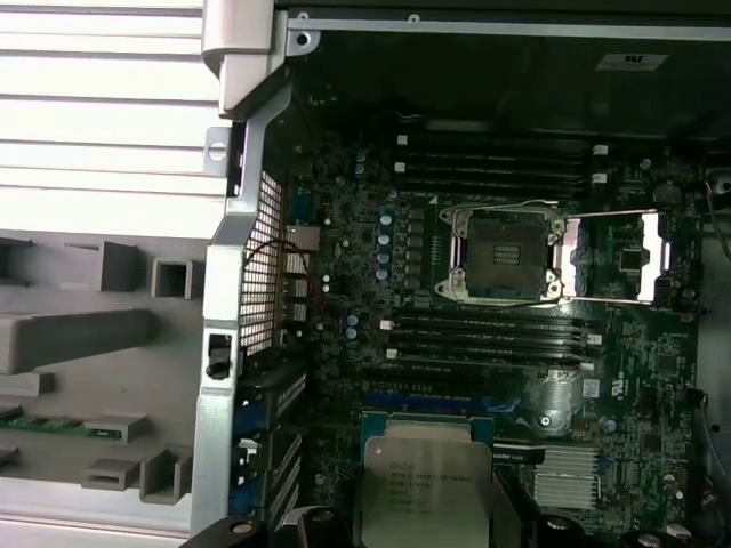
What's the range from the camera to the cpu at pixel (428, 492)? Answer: It's about 14.0 cm away.
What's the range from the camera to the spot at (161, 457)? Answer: It's about 34.3 cm away.
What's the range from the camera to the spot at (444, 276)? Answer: It's about 33.7 cm away.
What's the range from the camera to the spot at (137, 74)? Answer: It's about 38.0 cm away.
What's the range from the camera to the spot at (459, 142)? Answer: It's about 33.9 cm away.
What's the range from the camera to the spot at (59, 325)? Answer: It's about 26.5 cm away.
